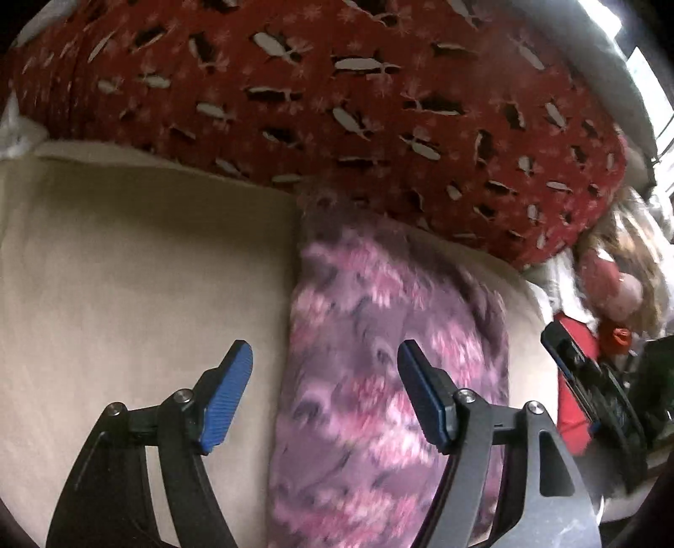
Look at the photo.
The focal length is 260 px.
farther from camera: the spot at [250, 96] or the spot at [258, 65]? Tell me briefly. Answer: My answer is the spot at [250, 96].
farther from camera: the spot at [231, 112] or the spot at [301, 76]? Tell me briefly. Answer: My answer is the spot at [231, 112].
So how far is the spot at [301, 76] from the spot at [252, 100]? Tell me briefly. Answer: Roughly 6.2 centimeters in a straight line.
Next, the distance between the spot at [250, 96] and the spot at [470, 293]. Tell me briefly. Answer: 31.1 centimeters or so.
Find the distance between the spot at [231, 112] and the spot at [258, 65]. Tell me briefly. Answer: I get 6.9 centimeters.
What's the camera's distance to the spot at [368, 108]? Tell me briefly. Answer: I'd estimate 23.4 centimeters.
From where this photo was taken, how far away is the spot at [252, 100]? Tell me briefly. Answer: It's 22.6 centimeters away.
